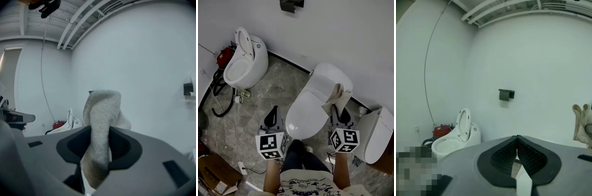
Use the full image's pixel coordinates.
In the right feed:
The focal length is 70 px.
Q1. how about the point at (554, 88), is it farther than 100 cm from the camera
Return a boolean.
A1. False

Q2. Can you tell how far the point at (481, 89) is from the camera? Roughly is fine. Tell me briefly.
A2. Estimated at 115 cm.

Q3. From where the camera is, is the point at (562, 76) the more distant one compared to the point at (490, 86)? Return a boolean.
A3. False

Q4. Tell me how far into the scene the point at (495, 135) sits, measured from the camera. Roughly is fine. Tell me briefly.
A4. Looks like 101 cm.

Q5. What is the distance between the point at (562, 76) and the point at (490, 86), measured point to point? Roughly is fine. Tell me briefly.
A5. Around 95 cm.

